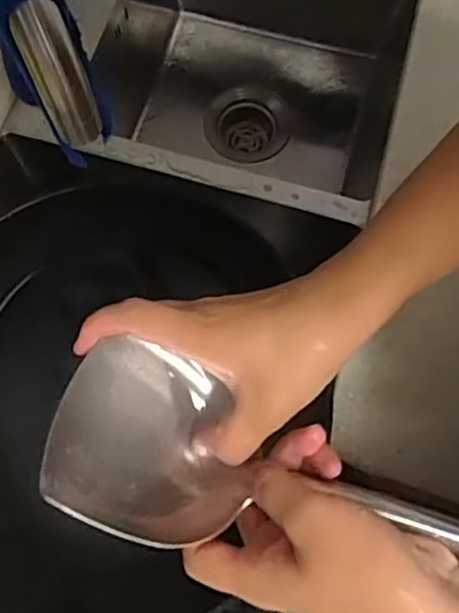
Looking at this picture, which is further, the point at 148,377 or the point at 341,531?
the point at 148,377

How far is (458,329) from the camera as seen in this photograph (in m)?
0.534

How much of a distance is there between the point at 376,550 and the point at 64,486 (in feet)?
0.448

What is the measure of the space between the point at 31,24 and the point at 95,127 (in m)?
0.060

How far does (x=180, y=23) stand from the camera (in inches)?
32.61

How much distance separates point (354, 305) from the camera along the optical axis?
1.045 feet

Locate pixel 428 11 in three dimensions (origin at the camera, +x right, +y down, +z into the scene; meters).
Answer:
(0.199, -0.296, 0.612)

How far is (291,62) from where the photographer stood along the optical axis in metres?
0.824

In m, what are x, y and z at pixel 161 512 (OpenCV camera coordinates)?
(-0.034, 0.095, 0.325)

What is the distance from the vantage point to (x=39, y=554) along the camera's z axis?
1.734ft

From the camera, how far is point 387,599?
0.278 m

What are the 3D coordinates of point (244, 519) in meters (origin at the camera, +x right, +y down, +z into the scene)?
(0.006, 0.100, 0.330)

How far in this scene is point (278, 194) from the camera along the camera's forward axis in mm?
575

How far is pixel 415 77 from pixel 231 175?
0.202 m

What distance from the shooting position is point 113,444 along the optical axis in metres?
0.327

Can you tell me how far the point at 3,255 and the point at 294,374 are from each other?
35.0cm

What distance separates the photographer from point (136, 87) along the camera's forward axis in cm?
86.0

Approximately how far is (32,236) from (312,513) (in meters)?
0.384

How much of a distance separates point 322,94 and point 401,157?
0.297 metres
